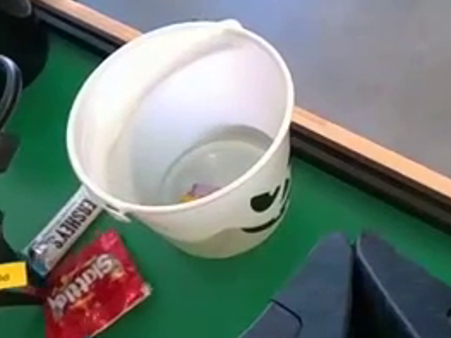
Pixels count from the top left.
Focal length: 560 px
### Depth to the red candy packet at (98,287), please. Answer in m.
About 0.412 m.

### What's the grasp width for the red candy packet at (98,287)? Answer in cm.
About 7.2 cm.

